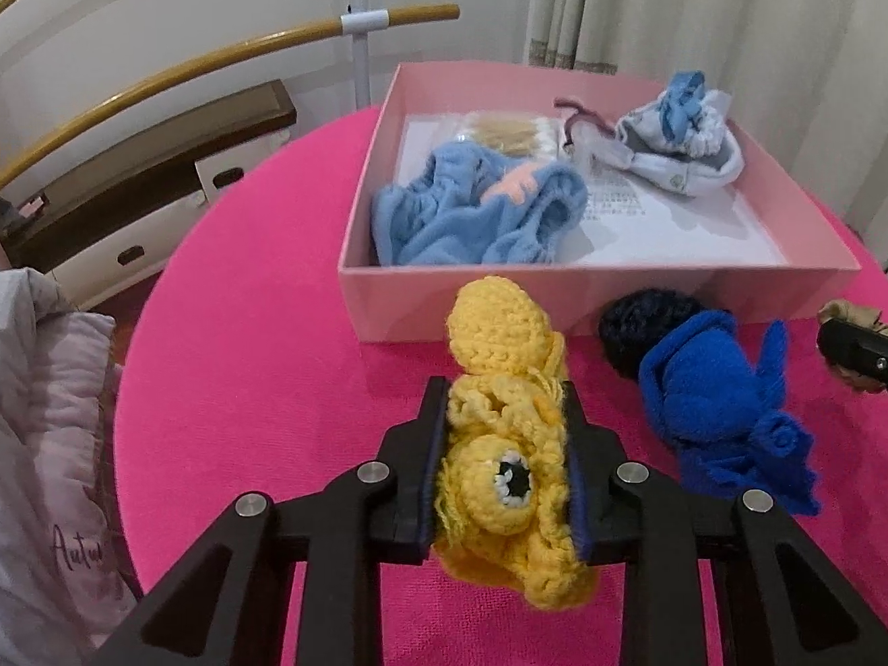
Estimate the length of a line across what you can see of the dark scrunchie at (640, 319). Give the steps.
Actual size ≈ 4.6 cm
Edges: (606, 359), (671, 291)
Apparent size = √((671 − 606)² + (359 − 291)²) = 94 px
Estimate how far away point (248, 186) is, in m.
0.288
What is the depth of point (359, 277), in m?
0.176
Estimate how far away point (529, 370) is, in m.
0.123
